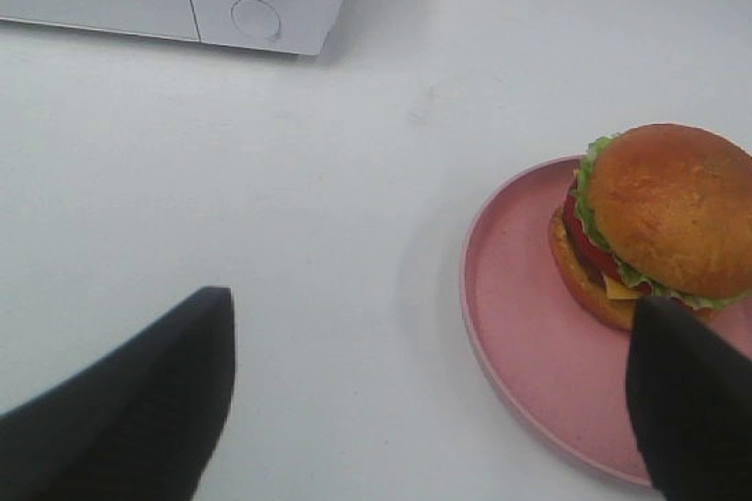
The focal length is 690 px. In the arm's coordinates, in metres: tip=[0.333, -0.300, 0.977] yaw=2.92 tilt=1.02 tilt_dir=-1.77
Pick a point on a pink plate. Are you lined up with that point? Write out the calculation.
Pink plate: at (550, 366)
Going straight down, the gripper lands: below the picture
Offset right in the picture ~ 0.058 m
Offset up in the picture ~ 0.089 m
Picture right, in the arm's axes = (cos(yaw), sin(yaw)) = (cos(2.92), sin(2.92)) = (-0.976, 0.220)
Picture up, in the arm's axes = (-sin(yaw), cos(yaw)) = (-0.220, -0.976)
Move = offset right * picture right + offset up * picture up = 0.058 * (-0.976, 0.220) + 0.089 * (-0.220, -0.976) = (-0.076, -0.074) m
New position = tip + move = (0.333, -0.300) + (-0.076, -0.074) = (0.257, -0.374) m
Length of the move = sqrt((-0.076)**2 + (-0.074)**2) = 0.106 m
Lined up (within 0.02 m)? 0.106 >= 0.02, so no
